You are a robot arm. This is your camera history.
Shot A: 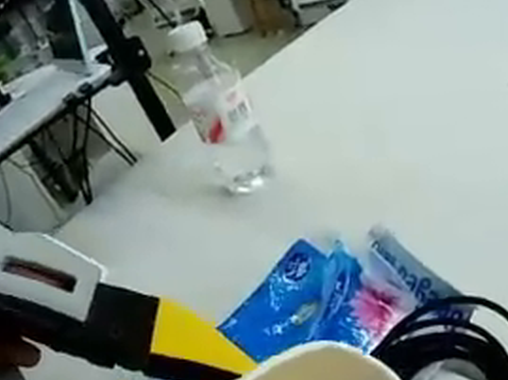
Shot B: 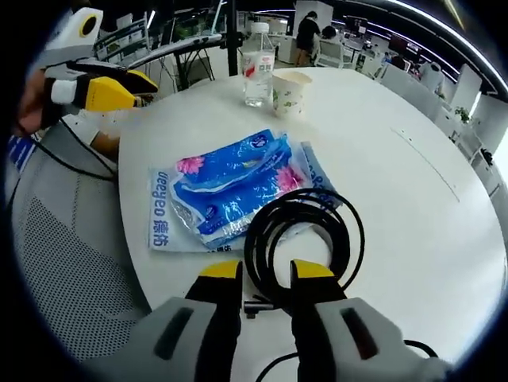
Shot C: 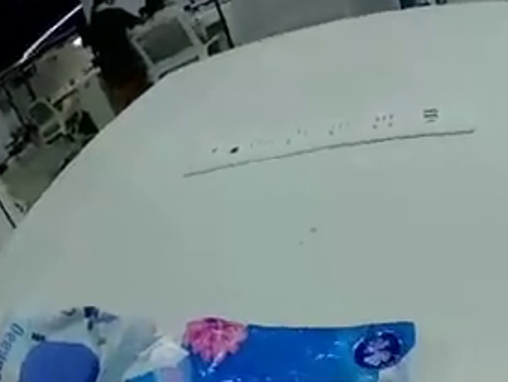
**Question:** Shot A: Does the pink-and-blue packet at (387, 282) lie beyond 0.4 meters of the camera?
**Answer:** No

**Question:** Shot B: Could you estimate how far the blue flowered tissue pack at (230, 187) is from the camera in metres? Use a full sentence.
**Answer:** The z-distance from the camera to the blue flowered tissue pack at (230, 187) is 0.157 meters.

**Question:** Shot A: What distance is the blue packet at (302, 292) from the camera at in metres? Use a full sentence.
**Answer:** The scene depth at the blue packet at (302, 292) is 0.259 meters.

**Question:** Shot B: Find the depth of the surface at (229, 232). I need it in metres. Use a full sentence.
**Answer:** The camera sees the surface at (229, 232) at a depth of 0.147 meters.

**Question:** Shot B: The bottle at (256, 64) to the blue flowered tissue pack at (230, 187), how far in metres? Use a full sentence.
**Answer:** Taking depth into account, the bottle at (256, 64) and the blue flowered tissue pack at (230, 187) are 0.230 meters apart.

